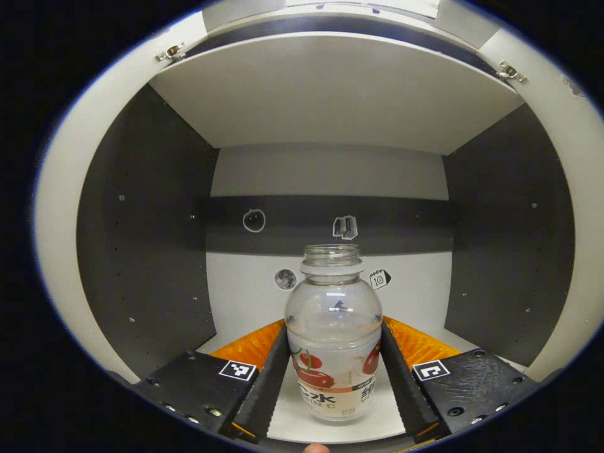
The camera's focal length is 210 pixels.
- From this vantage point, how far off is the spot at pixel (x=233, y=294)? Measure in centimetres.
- Depth: 32.3 cm.
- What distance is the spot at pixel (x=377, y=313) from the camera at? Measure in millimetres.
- It's 103 mm away.
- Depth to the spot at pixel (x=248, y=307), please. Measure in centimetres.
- The depth is 32.1 cm.
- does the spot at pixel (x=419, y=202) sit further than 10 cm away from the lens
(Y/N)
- Y.
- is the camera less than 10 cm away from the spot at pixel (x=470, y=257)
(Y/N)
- N.
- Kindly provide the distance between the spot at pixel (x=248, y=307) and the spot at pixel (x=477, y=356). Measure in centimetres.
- 33.8 cm
